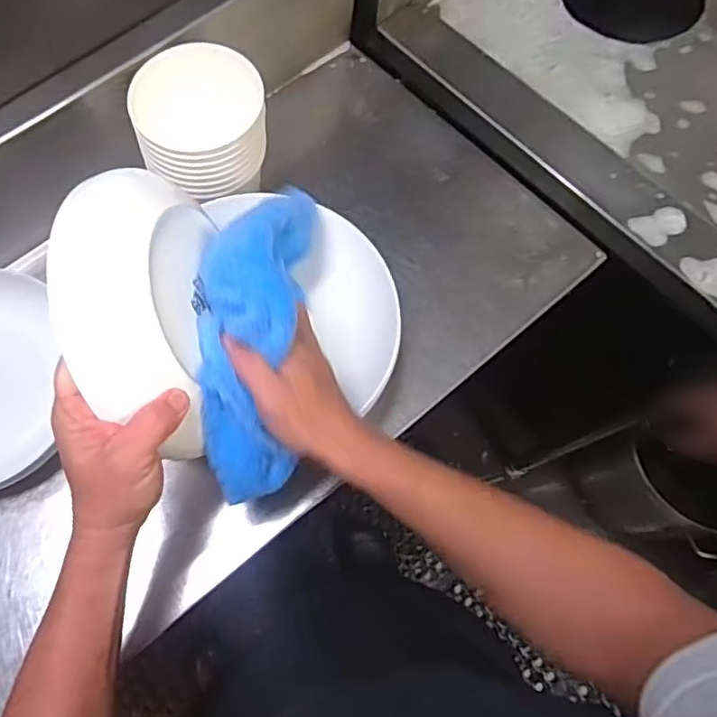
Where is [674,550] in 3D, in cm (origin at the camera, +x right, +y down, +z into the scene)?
(63.3, 39.2, 140.7)

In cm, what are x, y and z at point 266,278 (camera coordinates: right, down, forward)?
(-6.7, -5.8, 42.6)

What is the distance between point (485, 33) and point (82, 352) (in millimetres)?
693

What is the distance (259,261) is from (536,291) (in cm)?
34.1

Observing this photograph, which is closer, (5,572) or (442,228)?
(5,572)

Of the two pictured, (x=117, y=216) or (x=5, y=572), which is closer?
(x=117, y=216)

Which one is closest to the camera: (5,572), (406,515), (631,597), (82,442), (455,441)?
(82,442)

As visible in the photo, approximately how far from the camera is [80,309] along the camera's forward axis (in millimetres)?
357

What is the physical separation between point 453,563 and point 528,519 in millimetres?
57

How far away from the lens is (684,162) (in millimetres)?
775

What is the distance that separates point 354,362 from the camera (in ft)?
1.767

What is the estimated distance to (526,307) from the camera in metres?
0.653

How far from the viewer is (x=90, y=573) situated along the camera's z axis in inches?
14.52

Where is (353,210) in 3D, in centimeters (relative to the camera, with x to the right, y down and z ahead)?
(-1.0, -16.4, 67.2)

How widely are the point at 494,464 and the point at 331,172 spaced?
93.3cm

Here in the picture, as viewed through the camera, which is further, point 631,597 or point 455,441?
point 455,441

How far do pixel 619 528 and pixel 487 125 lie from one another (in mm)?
1003

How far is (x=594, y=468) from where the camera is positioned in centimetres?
135.9

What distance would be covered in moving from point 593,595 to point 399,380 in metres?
0.263

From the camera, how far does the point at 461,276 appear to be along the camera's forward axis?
66.2 cm

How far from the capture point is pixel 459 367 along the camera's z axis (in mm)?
624

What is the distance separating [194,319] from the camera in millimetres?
427

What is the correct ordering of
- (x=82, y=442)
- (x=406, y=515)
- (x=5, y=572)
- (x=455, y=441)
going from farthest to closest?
(x=455, y=441) > (x=5, y=572) > (x=406, y=515) > (x=82, y=442)
